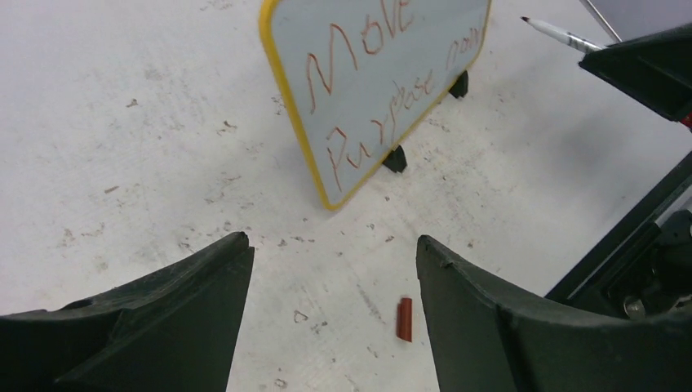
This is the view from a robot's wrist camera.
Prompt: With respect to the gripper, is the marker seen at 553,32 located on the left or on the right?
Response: right

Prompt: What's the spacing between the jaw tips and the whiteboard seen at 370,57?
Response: roughly 182 millimeters

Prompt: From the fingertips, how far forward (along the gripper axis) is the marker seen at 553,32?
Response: roughly 218 millimeters

